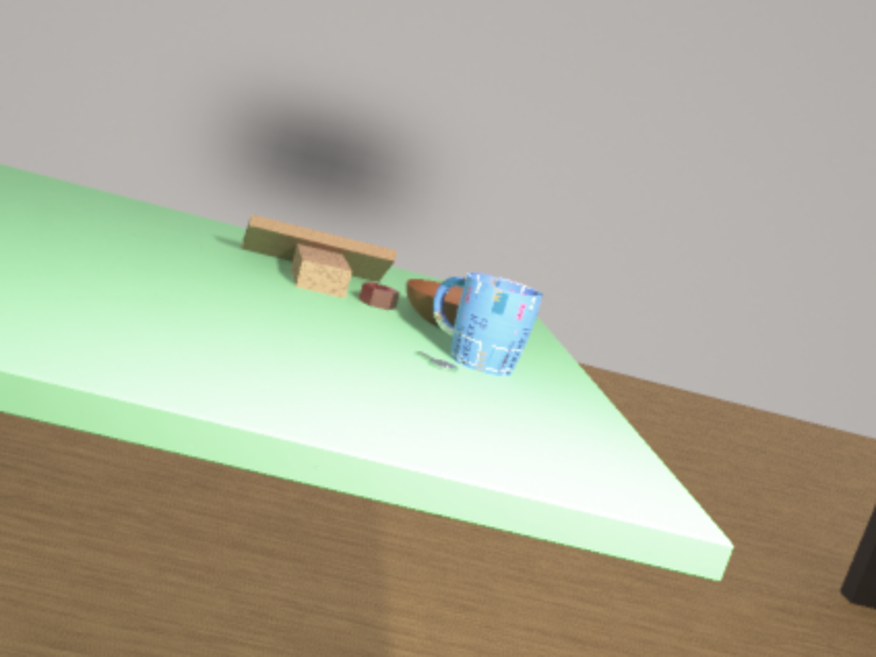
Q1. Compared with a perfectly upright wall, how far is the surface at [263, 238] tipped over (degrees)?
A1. 58

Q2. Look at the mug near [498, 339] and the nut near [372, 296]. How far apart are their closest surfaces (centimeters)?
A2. 11

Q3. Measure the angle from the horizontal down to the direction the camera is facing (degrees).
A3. 11

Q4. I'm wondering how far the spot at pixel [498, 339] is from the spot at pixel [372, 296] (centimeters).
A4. 22

